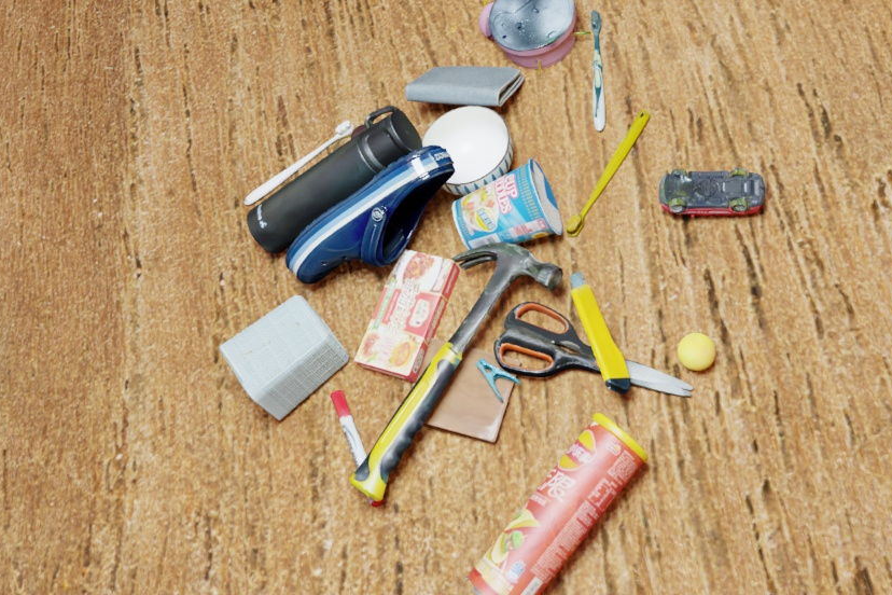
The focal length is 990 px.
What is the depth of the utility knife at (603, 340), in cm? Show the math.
Opposite edges: (573, 272), (625, 393)
Actual span across the line of sight ~ 14.7 cm
Span in the image = sqrt((625 - 573)**2 + (393 - 272)**2) = 132 px
Depth = focal length * actual span / span in the image = 990 * 14.7 / 132 = 110.2 cm
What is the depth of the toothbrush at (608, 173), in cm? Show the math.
Opposite edges: (648, 112), (568, 235)
Actual span across the line of sight ~ 18.0 cm
Span in the image = sqrt((648 - 568)**2 + (235 - 112)**2) = 147 px
Depth = focal length * actual span / span in the image = 990 * 18.0 / 147 = 121.2 cm
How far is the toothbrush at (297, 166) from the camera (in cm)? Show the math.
Opposite edges: (246, 205), (353, 123)
Actual span across the line of sight ~ 18.2 cm
Span in the image = sqrt((353 - 246)**2 + (205 - 123)**2) = 135 px
Depth = focal length * actual span / span in the image = 990 * 18.2 / 135 = 133.5 cm
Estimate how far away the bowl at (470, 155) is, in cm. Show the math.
Opposite edges: (425, 146), (495, 110)
Actual span across the line of sight ~ 9.8 cm
Span in the image = sqrt((495 - 425)**2 + (146 - 110)**2) = 79 px
Depth = focal length * actual span / span in the image = 990 * 9.8 / 79 = 122.8 cm
